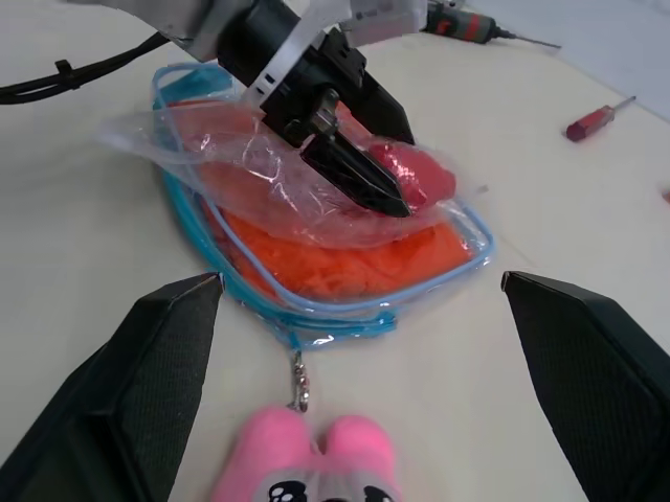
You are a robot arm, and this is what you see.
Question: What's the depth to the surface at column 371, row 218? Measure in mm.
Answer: 270 mm

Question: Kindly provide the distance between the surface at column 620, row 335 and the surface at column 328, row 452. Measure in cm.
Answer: 15.2 cm

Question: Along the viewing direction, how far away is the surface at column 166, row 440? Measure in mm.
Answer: 68 mm

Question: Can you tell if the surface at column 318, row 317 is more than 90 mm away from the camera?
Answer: yep

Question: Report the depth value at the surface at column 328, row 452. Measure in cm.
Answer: 18.7 cm

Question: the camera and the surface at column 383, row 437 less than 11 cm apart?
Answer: nope

